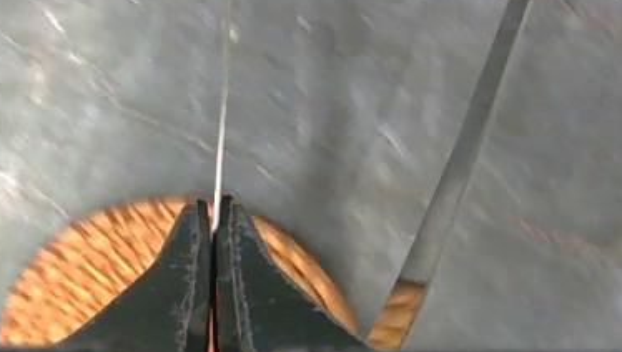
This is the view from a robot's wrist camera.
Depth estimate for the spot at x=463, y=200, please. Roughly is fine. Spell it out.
Twenty-one centimetres
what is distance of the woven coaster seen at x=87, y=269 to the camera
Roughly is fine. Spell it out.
Twenty centimetres
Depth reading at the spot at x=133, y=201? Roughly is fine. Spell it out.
Twenty centimetres
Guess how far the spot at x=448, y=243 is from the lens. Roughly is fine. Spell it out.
Twenty-one centimetres
